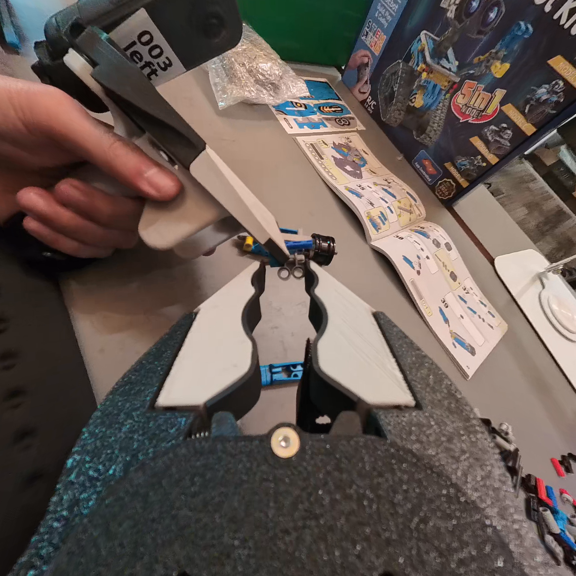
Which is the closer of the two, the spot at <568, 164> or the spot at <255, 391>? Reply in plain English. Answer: Between the spot at <568, 164> and the spot at <255, 391>, the one that comes first in depth is the spot at <255, 391>.
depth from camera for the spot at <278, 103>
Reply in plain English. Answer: Relative to the camera, the spot at <278, 103> sits at a depth of 32.1 centimetres.
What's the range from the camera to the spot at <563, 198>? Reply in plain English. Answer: Seen from the camera, the spot at <563, 198> lies at a depth of 266.1 centimetres.
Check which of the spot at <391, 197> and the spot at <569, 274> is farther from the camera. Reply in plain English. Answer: Of the two, the spot at <391, 197> and the spot at <569, 274>, the farther is the spot at <569, 274>.
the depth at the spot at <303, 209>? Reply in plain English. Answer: The photo places the spot at <303, 209> at a depth of 28.5 centimetres.
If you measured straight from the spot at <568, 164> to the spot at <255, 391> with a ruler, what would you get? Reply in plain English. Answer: distance from the spot at <568, 164> to the spot at <255, 391> is roughly 419.7 centimetres
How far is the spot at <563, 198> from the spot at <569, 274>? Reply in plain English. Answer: The direct distance between the spot at <563, 198> and the spot at <569, 274> works out to 228.0 centimetres.
